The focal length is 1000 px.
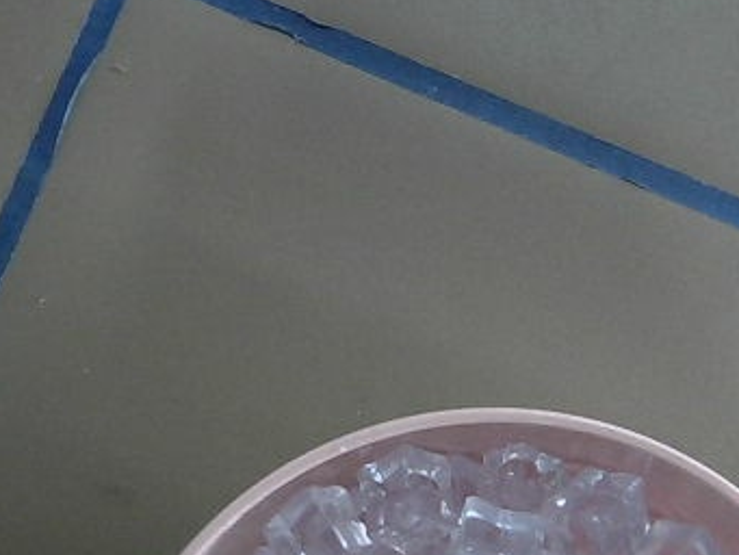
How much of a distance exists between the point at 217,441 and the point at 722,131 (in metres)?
0.207

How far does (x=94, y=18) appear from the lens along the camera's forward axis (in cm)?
35.0

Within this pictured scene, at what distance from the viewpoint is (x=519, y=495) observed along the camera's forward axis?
29.3 cm

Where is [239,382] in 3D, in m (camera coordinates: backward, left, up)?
(-0.347, 0.045, -0.037)

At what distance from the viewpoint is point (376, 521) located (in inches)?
11.57

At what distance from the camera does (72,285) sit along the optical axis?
1.136ft

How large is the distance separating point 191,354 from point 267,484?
0.107m

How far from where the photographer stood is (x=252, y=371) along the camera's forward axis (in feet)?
1.140

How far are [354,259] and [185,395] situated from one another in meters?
0.076

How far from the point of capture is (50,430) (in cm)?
34.4

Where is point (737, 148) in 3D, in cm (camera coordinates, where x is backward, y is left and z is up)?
(-35.6, -12.9, 4.5)

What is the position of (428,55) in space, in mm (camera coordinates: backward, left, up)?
(-353, -20, 78)

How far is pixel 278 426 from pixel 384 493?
69 mm

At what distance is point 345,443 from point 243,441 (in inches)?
4.06

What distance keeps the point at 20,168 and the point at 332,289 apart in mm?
116

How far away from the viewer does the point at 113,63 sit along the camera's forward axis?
0.349 metres

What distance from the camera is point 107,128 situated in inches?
13.72

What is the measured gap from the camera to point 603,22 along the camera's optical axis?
1.168 ft
